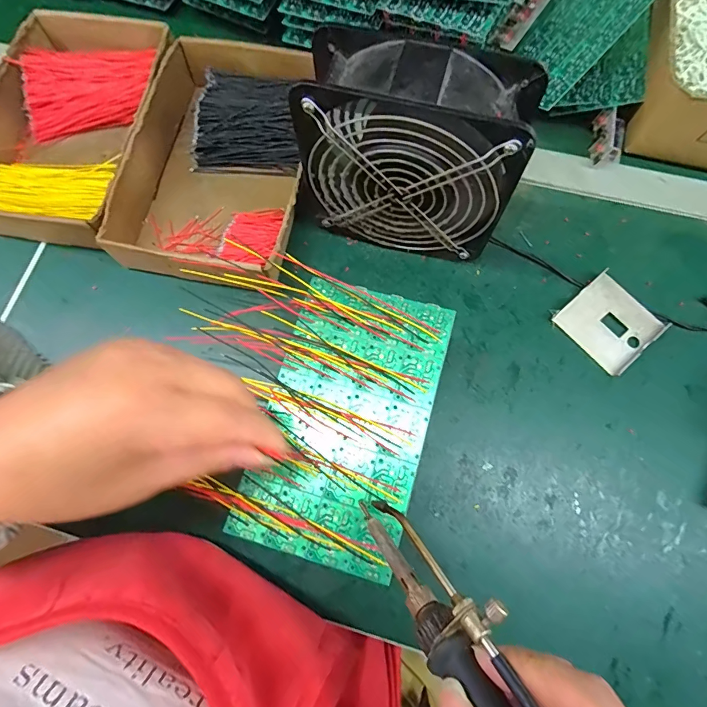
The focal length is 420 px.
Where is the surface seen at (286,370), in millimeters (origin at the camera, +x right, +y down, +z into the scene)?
(-45, 11, 281)

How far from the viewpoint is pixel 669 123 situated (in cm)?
37.0

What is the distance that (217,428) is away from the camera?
171 mm

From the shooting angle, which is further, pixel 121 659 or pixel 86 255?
pixel 86 255

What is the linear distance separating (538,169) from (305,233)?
0.757 ft

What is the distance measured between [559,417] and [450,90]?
0.825ft

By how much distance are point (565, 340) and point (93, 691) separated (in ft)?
1.240

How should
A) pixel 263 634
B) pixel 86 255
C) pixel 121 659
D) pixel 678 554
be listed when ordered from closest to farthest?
pixel 121 659, pixel 263 634, pixel 678 554, pixel 86 255

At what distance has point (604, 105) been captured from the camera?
1.307ft

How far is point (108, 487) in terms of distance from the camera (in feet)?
0.529

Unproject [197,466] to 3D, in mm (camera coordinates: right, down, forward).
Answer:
(-68, 50, 183)

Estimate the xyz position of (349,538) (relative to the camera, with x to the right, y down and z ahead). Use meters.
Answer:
(-0.003, 0.111, 0.249)

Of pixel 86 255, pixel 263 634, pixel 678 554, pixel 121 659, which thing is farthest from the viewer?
pixel 86 255

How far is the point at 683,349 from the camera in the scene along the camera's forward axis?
349mm

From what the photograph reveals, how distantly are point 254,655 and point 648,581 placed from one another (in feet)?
0.915

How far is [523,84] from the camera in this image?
10.08 inches

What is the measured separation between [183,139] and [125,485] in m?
0.380

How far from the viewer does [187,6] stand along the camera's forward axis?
479 mm

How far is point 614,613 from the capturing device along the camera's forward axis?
0.981 ft

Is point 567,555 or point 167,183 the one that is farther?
point 167,183

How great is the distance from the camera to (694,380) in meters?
0.342

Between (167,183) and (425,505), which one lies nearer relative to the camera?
(425,505)

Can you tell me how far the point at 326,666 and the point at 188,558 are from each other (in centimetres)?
10.5
